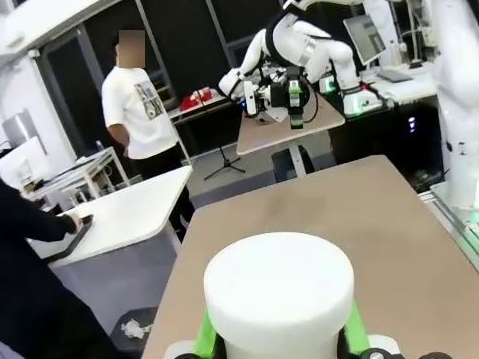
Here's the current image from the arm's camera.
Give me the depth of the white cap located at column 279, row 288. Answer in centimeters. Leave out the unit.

11.2

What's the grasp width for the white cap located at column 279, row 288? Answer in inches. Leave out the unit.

1.9

